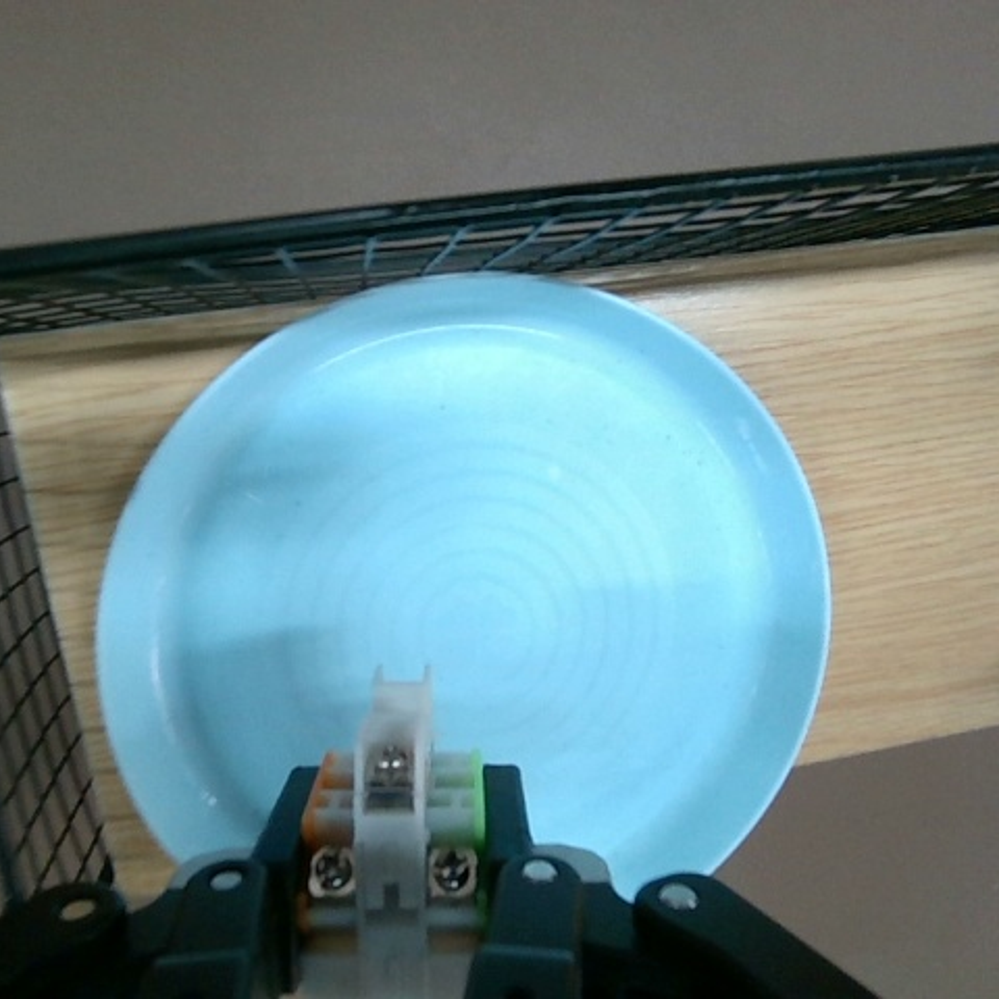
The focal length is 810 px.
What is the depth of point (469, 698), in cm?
22.2
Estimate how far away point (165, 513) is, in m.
0.192
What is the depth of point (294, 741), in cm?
21.4
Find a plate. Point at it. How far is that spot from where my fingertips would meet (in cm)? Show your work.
Where the fingertips would meet: at (405, 813), depth ~ 16.4 cm
Plate: at (494, 479), depth ~ 21.3 cm
Forward = object depth - fingertip depth = 21.3 - 16.4 = 4.9 cm
Right of the fingertips ~ 2.0 cm
Down from the fingertips ~ -7.0 cm
Distance = sqrt(forward**2 + right**2 + down**2) = sqrt(4.9**2 + 2.0**2 + (-7.0)**2) = 8.8 cm
